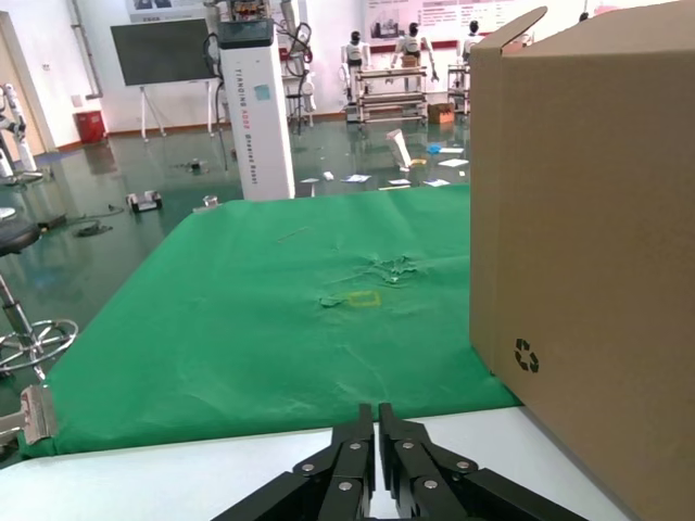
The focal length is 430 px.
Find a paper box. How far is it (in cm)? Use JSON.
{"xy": [582, 135], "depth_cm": 20.9}
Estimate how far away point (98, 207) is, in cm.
347.9
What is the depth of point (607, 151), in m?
0.198
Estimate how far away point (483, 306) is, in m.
0.331
